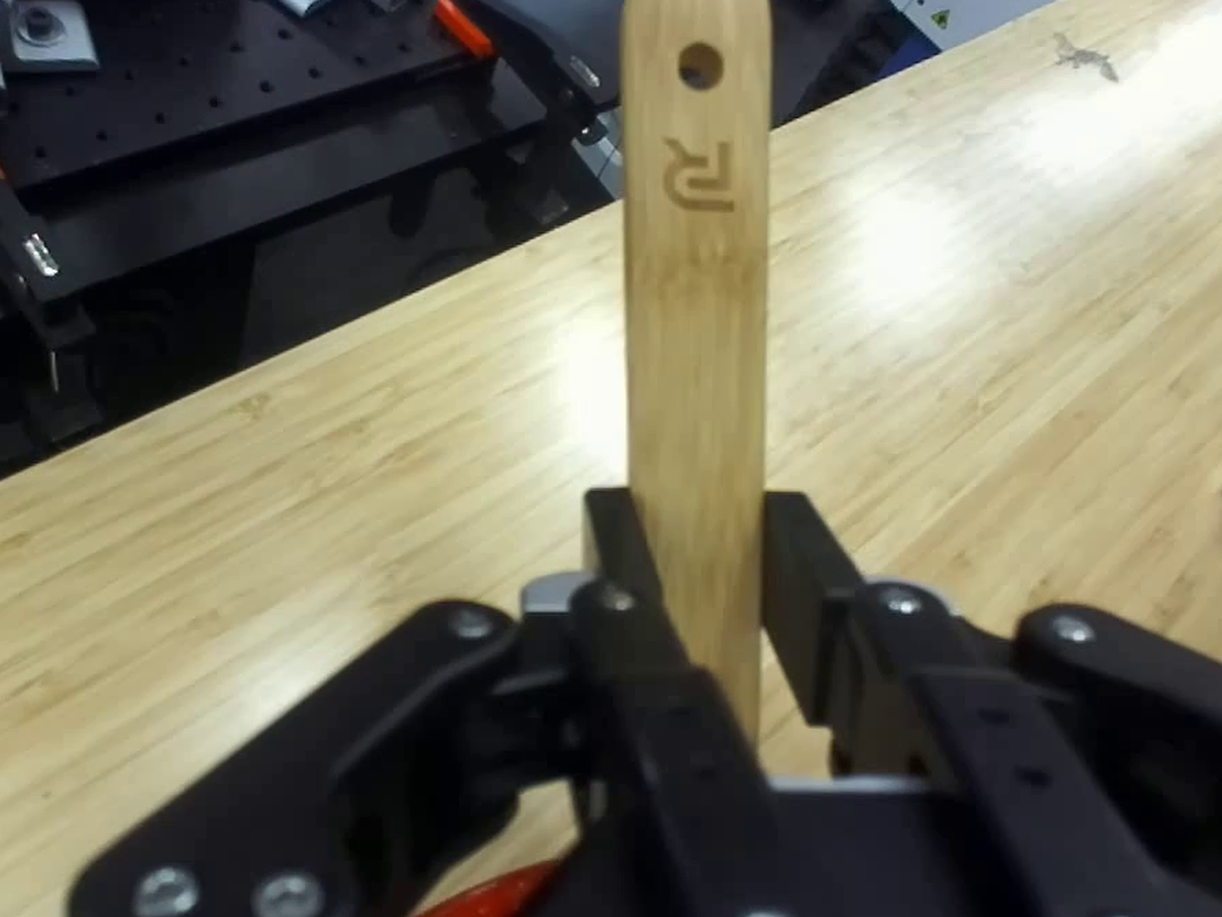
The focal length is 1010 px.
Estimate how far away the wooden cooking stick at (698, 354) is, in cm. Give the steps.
True size ≈ 2.2 cm
Opposite edges: (627, 354), (764, 354)
Size in pixels = 764 - 627 = 137 px
Depth = focal length * true size / size in pixels = 1010 * 2.2 / 137 = 16.2 cm
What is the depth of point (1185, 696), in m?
0.106
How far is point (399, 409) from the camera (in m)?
0.289
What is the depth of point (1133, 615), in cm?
34.0
